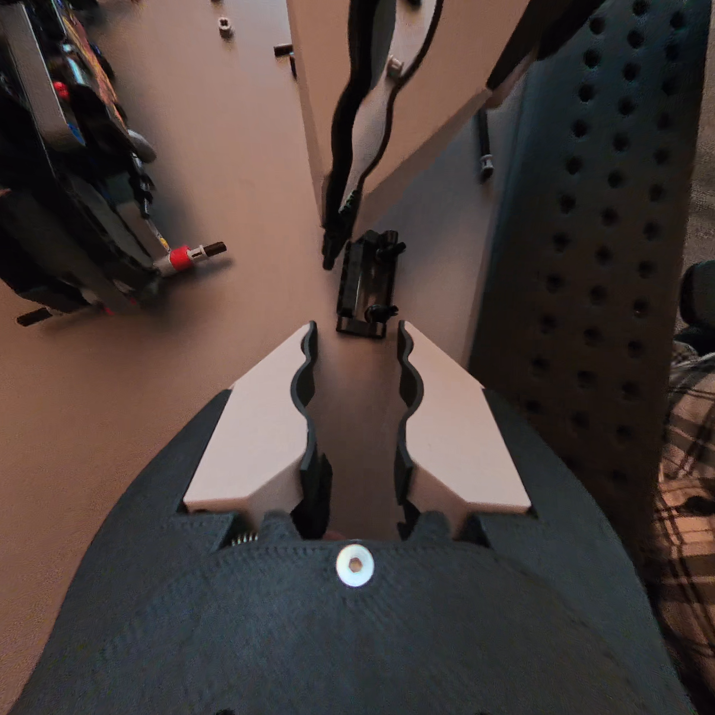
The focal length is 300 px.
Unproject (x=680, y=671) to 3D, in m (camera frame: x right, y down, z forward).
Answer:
(0.206, 0.201, 0.191)

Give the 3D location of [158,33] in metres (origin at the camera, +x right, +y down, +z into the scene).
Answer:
(-0.108, -0.176, 0.163)

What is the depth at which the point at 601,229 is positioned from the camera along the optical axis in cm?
15.3

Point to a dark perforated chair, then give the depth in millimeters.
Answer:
(599, 232), 153 millimeters

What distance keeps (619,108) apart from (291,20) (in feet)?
0.59

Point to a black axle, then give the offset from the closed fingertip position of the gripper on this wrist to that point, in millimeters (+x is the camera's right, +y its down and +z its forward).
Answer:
(483, 143), offset (71, -106, 18)

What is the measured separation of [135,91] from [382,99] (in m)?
0.13

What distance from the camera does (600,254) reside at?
152 millimetres

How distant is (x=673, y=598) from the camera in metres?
0.18

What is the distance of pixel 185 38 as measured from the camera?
0.16 meters

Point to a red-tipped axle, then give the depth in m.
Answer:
(186, 257), 0.141 m

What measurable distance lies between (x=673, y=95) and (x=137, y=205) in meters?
0.28

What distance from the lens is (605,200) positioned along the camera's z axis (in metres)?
0.15

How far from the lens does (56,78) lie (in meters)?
0.10

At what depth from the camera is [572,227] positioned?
5.99 inches

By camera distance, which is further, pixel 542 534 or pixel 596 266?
pixel 596 266

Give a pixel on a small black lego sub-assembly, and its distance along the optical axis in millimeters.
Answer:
[367,286], 160 millimeters

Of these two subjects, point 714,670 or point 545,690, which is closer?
point 545,690

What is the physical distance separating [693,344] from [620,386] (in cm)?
31.2

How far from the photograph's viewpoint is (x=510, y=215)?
6.33 inches

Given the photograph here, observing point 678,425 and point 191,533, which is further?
point 678,425
